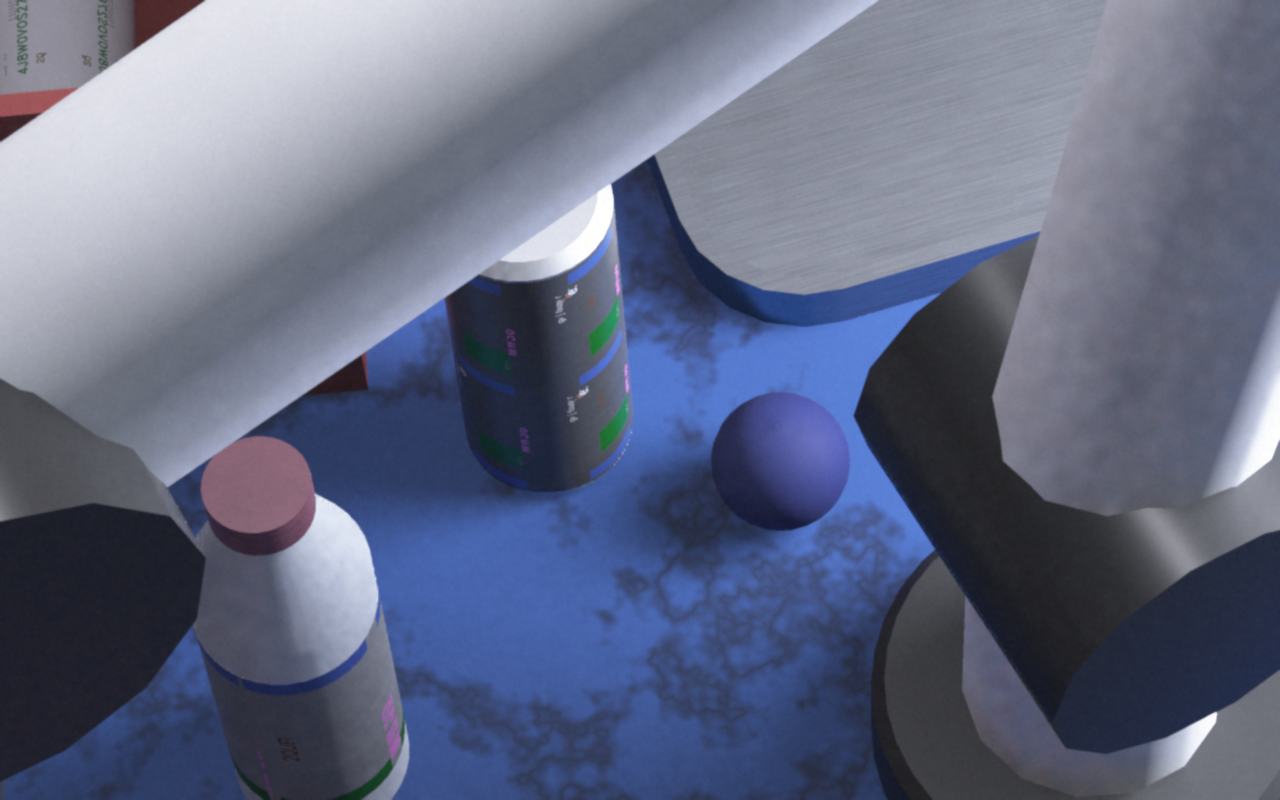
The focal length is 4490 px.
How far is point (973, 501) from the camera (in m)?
1.19
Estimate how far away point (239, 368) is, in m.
0.88
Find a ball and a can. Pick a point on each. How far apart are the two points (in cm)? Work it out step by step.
Ball: pixel (780, 461), depth: about 136.0 cm
Can: pixel (547, 356), depth: about 132.8 cm
Gap across the image: about 7.7 cm
Depth gap = 136.0 - 132.8 = 3.2 cm
Total distance = sqrt(gap across the image^2 + depth gap^2) = sqrt(7.7^2 + 3.2^2) = 8.3 cm
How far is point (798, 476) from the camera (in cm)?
136.1
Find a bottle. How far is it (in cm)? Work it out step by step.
Location: (295, 634)
Edge pixels: (198, 643), (380, 606)
Size in pixels = sqrt((380 - 198)^2 + (643 - 606)^2) = 186 px
Physical size: about 5.2 cm
Depth = focal length * physical size / size in pixels = 4490 * 5.2 / 186 = 125.5 cm
